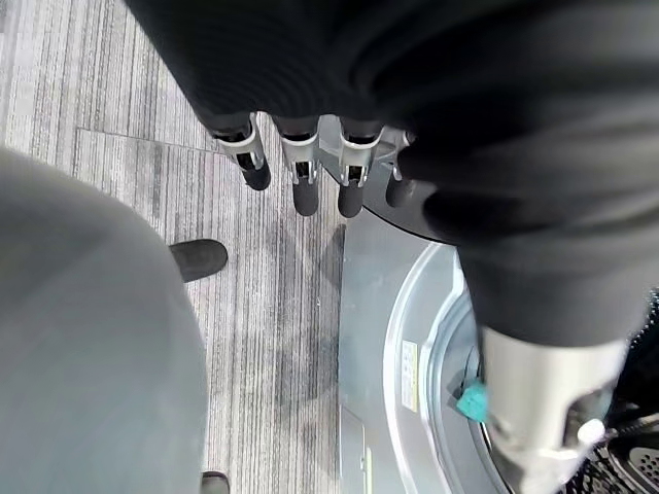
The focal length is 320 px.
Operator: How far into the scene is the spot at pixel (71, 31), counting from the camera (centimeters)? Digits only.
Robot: 46.8
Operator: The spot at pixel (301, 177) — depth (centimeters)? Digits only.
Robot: 15.4
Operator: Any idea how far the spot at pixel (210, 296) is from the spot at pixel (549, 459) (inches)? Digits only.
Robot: 20.5
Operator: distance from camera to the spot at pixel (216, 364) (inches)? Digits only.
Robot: 20.9
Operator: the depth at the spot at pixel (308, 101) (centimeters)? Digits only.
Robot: 7.5
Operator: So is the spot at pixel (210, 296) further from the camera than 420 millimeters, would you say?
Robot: Yes.
